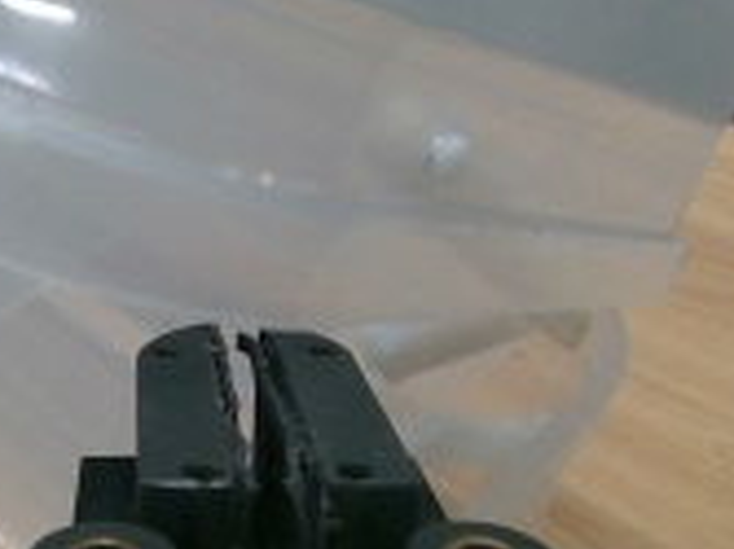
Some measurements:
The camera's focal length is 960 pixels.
Give the 3D distance separating pixel [195, 410] and pixel [696, 357]. Give it in cm. Between pixel [195, 410] and pixel [696, 357], the distance is 30.3 cm.
Please report the distance between the lens and pixel [696, 357]. Give it in cm. The depth of pixel [696, 357] is 36.5 cm.
How far apart are pixel [186, 419] and pixel [195, 397] in real space, point to point in cm? A straight line from pixel [186, 419] to pixel [195, 397] would be 0.5 cm long.
What's the distance from my viewpoint to pixel [195, 397] in cm? From where the picture was taken, pixel [195, 397] is about 9.3 cm away.
How far from the camera would you say pixel [199, 529] is in cm? The distance from the camera to pixel [199, 529] is 7.8 cm.
